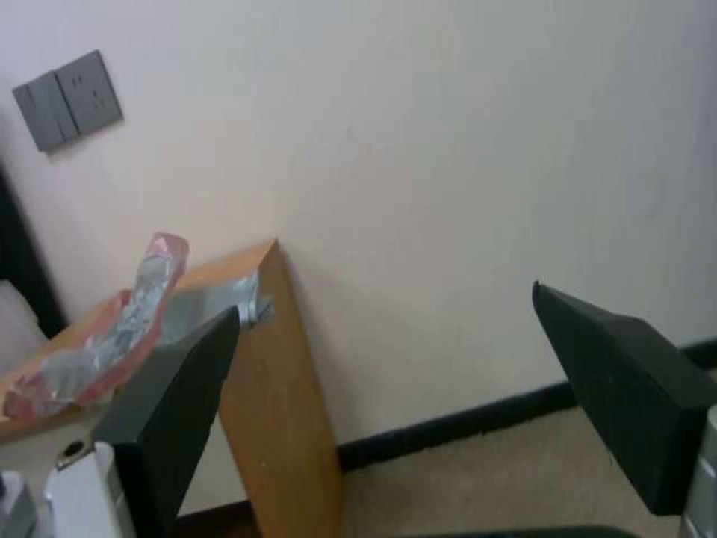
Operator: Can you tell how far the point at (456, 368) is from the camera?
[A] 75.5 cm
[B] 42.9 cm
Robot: A
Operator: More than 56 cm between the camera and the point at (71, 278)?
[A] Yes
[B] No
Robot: A
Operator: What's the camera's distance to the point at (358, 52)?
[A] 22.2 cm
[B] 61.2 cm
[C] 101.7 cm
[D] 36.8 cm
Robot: B
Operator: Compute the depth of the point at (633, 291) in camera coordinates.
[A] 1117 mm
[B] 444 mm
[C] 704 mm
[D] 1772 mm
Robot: C
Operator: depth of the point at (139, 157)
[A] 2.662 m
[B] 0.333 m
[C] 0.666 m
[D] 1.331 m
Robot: C
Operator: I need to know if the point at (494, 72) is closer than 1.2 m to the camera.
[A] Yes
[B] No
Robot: A
